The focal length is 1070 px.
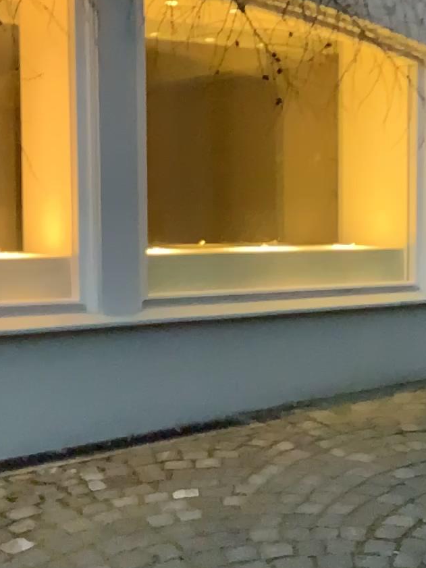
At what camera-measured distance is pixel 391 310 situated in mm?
4842

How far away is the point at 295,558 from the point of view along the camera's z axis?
2978 mm

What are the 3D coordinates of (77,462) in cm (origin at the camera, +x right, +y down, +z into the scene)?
(-47, 62, 380)

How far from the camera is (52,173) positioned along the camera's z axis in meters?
4.23

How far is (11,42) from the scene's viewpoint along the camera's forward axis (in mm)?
4024

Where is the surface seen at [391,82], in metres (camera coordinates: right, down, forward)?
(0.79, -0.90, 4.72)

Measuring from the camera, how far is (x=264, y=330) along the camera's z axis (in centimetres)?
454

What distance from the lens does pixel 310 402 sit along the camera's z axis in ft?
14.9

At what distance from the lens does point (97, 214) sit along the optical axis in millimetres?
4167

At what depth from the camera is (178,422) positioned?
428 centimetres

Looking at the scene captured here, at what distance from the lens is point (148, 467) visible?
373 cm
